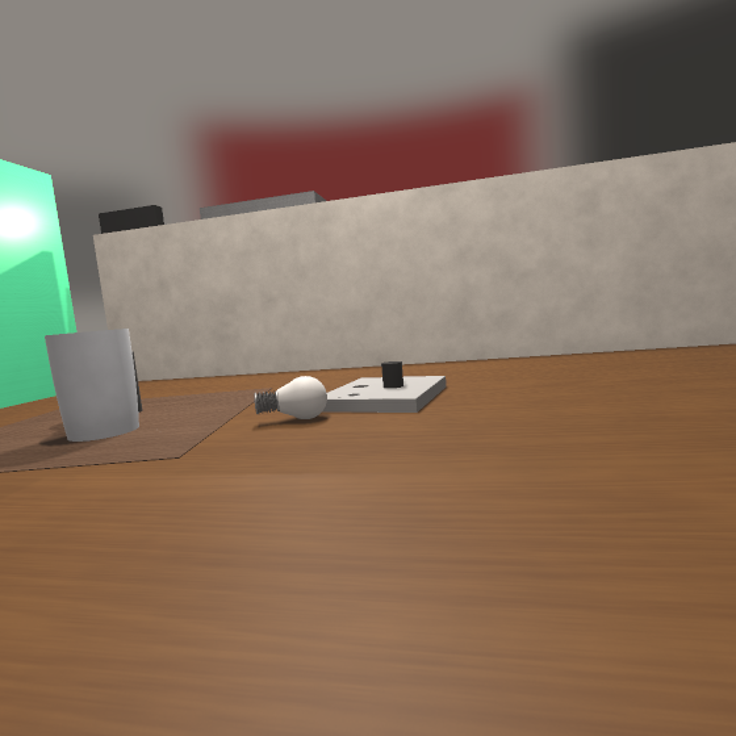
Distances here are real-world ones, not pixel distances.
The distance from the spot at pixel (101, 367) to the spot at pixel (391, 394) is 328 mm.
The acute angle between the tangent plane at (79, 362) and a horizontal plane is 89°.
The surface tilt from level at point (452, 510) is 0°.
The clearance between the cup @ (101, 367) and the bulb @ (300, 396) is 152 mm.
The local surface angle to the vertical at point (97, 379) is 2°.
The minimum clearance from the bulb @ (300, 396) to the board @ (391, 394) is 9 mm.
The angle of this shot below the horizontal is 7°.
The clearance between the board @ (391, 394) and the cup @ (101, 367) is 212 mm.
